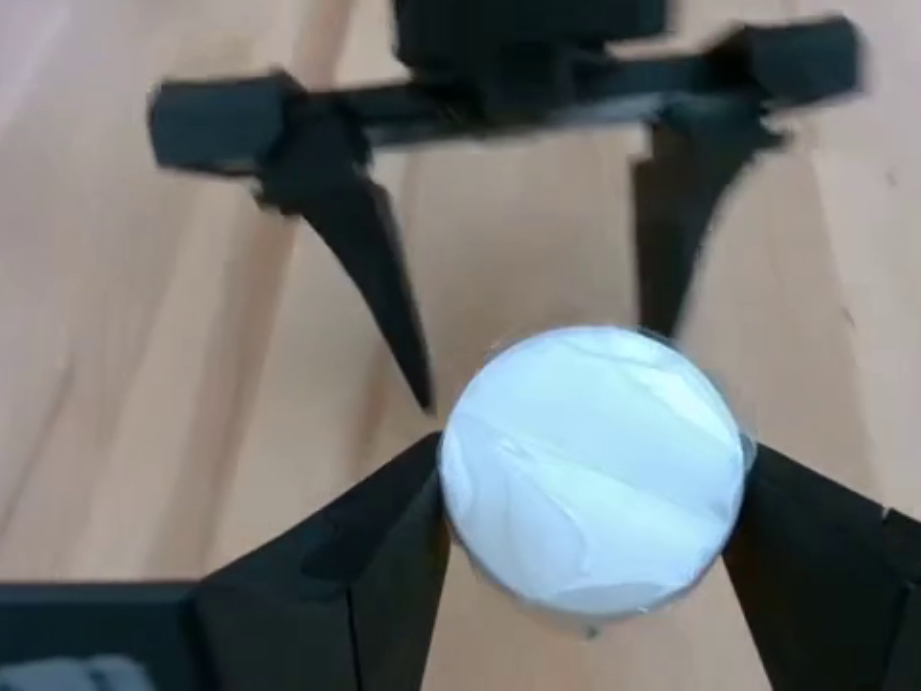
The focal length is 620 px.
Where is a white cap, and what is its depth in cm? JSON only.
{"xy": [593, 461], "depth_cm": 8.5}
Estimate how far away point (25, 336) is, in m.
0.238
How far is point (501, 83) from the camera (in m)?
0.158
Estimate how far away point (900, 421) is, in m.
0.243
